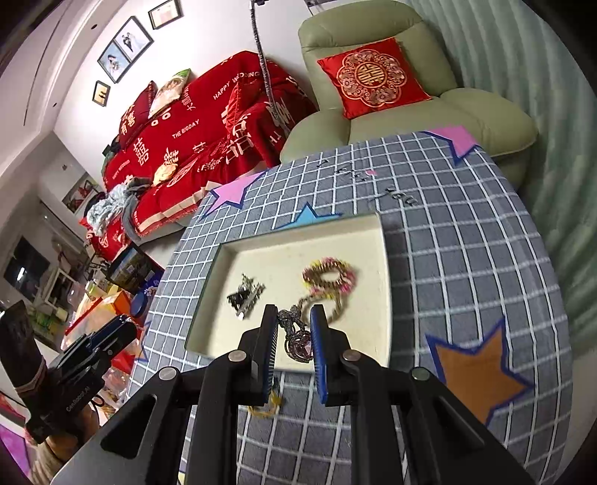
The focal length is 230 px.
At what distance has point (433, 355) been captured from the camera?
0.20 m

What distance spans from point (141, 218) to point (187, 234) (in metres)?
1.28

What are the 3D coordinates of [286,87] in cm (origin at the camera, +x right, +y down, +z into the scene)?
(-4.0, -106.3, 117.2)

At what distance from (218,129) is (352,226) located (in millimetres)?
1539

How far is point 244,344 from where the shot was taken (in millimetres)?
87

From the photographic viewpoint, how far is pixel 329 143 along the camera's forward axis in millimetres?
708

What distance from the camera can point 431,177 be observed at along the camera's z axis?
33.6 centimetres

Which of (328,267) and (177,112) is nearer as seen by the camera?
(328,267)

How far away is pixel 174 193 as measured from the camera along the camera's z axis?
1.29m

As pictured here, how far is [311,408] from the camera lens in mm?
220

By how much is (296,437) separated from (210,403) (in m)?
0.23

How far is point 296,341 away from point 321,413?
160 mm

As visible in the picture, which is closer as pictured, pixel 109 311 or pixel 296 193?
pixel 296 193

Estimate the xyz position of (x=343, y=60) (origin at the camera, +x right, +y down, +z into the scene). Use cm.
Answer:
(23.5, -89.4, 75.1)

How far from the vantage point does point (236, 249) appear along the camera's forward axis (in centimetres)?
42.6

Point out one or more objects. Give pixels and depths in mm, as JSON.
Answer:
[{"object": "pink heart pendant", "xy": [300, 341], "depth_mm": 121}]

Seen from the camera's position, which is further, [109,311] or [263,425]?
[109,311]

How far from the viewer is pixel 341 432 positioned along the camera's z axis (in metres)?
0.19
